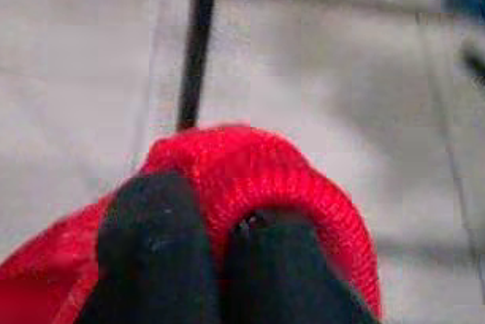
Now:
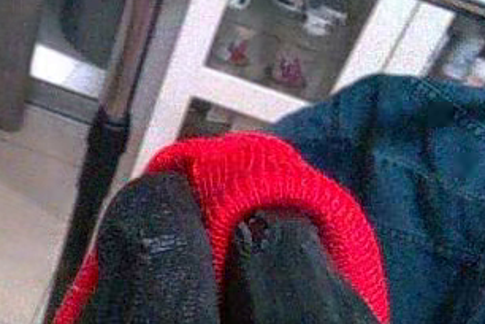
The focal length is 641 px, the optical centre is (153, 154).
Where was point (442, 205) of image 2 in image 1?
out of view
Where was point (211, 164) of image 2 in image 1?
on the gripper
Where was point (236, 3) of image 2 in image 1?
out of view
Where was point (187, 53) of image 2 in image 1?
out of view
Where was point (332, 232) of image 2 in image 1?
on the gripper
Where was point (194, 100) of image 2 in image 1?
out of view
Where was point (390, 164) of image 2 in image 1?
out of view
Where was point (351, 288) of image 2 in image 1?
on the gripper
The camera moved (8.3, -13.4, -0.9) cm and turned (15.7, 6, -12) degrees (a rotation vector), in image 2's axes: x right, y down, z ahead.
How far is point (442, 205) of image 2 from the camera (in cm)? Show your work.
Match in image 1: out of view, so can't triangulate
Depth: about 50.2 cm
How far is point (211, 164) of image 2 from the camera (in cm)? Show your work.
Match in image 1: it moves with the camera, so can't triangulate
Depth: about 9.0 cm
